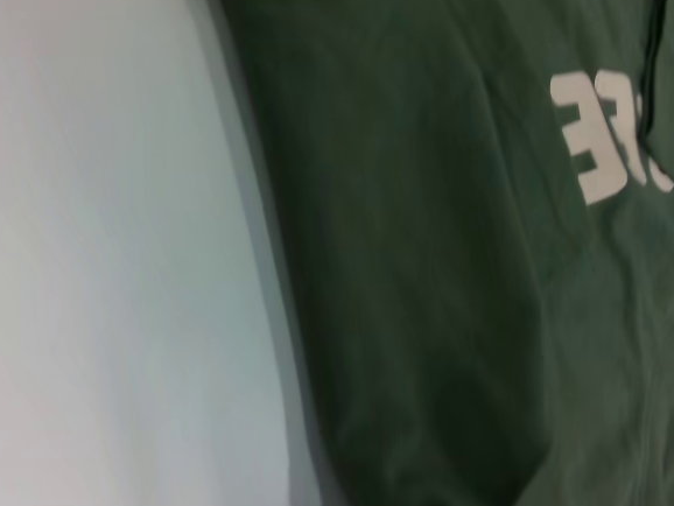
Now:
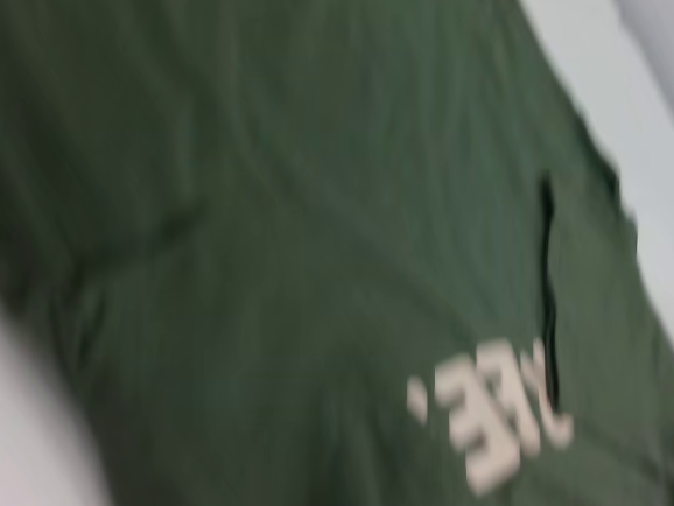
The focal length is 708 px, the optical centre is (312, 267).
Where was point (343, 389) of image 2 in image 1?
[480, 108]
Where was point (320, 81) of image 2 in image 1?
out of view
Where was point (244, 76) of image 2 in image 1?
out of view
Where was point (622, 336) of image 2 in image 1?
out of view
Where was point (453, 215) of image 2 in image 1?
out of view
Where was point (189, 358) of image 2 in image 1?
[337, 29]
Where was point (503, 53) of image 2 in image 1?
out of view
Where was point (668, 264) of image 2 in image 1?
out of view
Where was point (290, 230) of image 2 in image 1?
out of view
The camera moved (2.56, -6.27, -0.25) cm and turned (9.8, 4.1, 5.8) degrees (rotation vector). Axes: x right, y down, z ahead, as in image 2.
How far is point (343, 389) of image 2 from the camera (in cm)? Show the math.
Same point in image 1: (480, 108)
Lens distortion: small
With the camera's turn undone = (480, 108) rotated by (-9.8, -4.1, -5.8) degrees = (414, 220)
Parallax in y = 220 - 389 = -169 px
Pixels from centre = 220 - 267 = -47 px
Depth = (focal length * move down - pixels from centre * move ahead) / parallax = (708 * (-6.27) - (-47) * (-0.25)) / (-169) = (-4439.16 - 11.75) / (-169) = -4450.91 / (-169) = 26.3 cm
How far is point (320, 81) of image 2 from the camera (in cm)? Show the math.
Same point in image 1: out of view, so can't triangulate
Depth by eye: about 33.9 cm
